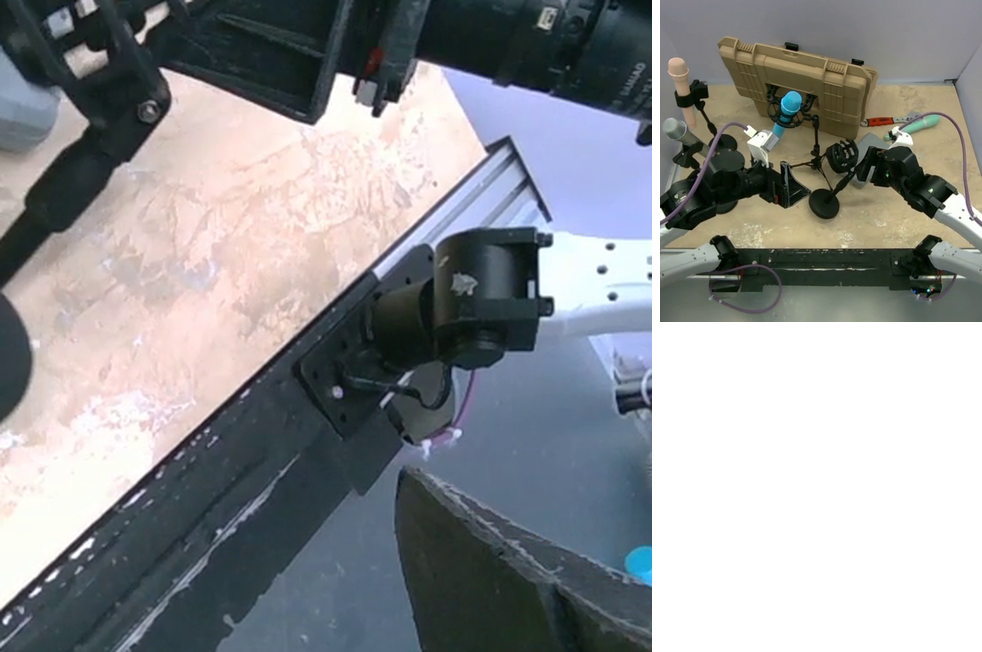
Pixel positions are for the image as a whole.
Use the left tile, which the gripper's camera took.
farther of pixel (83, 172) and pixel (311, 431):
pixel (311, 431)
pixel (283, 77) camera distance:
10.9 inches
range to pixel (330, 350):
22.5 inches
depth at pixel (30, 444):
16.2 inches
